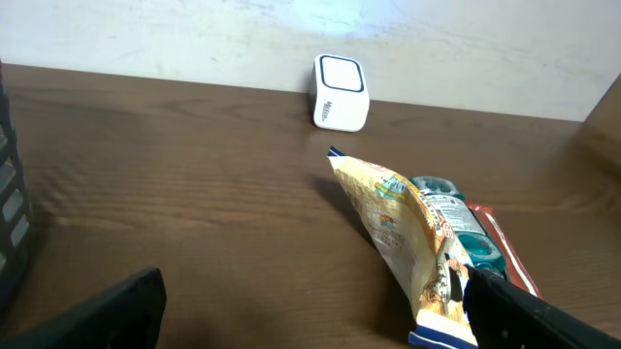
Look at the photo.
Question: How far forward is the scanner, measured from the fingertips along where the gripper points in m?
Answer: 0.43 m.

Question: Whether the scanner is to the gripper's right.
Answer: Yes.

